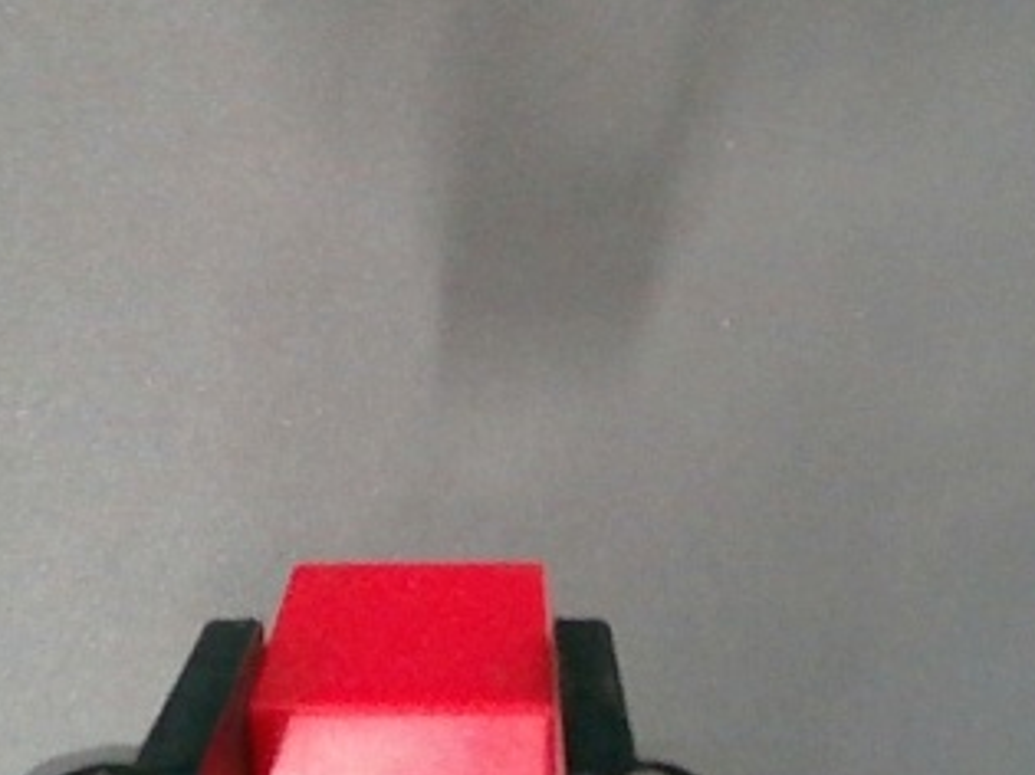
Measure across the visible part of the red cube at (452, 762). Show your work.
Real span ≈ 3.2 cm
Opposite edges: (258, 766), (560, 760)
Span in the image = √((560 - 258)² + (766 - 760)²) = 302 px
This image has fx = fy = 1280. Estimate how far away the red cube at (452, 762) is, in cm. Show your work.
Distance = focal length × real span / span in the image = 1280 × 3.2 / 302 = 13.6 cm
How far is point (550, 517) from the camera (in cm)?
25.2
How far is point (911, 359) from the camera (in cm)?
25.2
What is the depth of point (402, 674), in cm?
13.8
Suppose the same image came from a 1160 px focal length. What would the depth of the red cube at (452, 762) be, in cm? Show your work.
Distance = focal length × real span / span in the image = 1160 × 3.2 / 302 = 12.3 cm
